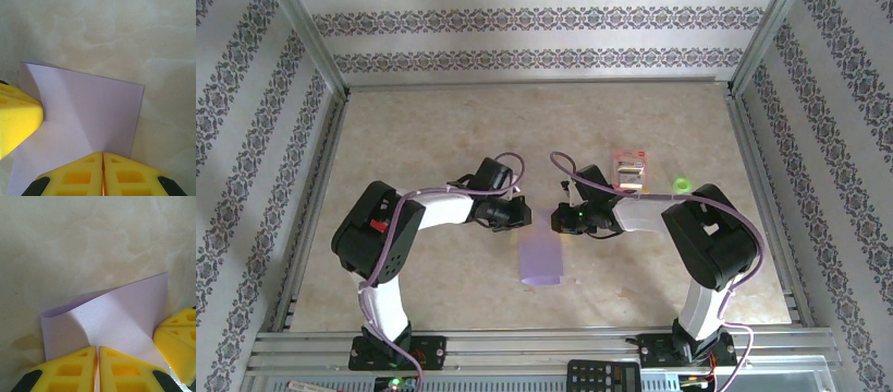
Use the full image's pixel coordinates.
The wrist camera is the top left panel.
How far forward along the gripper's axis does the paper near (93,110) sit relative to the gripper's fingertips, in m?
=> 0.013 m more.
